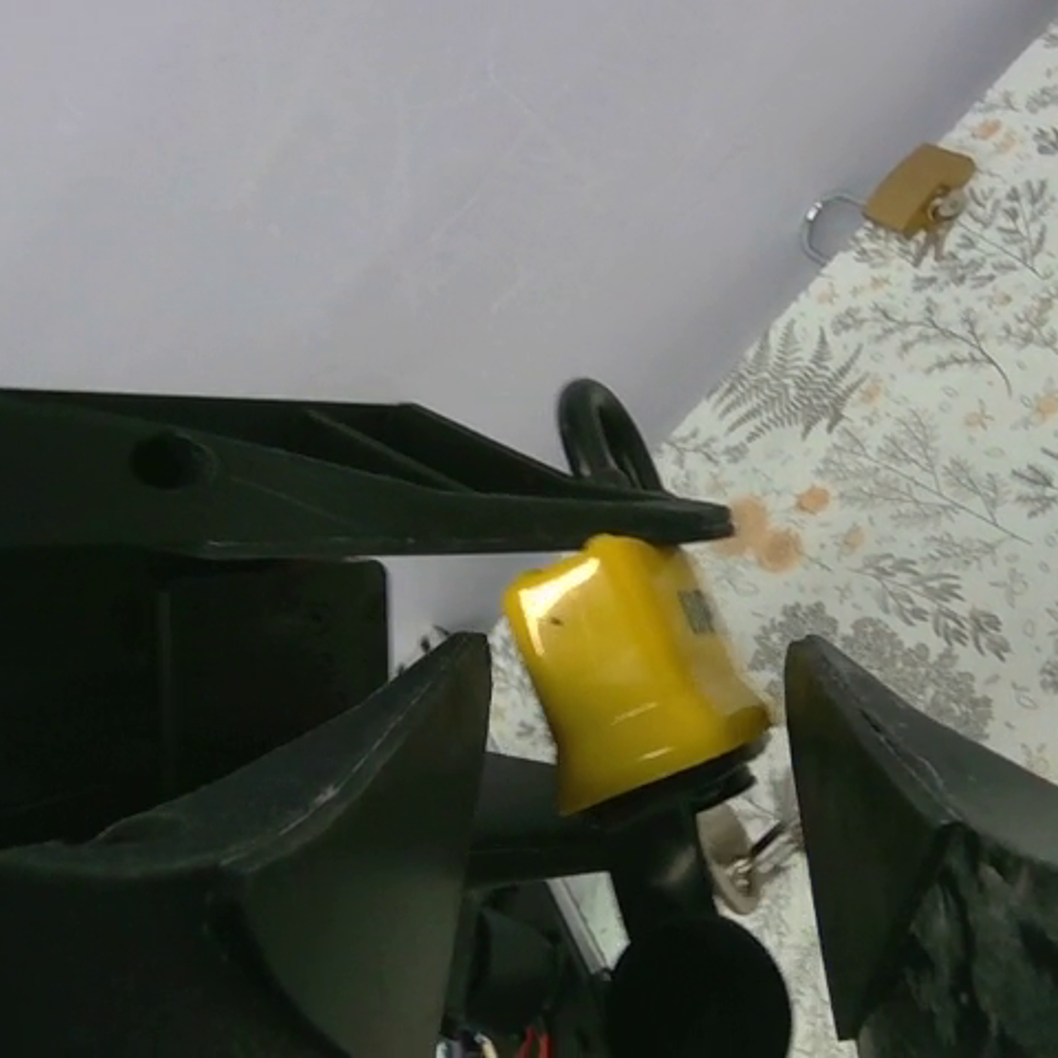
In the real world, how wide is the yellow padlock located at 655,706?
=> About 2.8 cm.
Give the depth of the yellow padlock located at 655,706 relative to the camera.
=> About 12.9 cm.
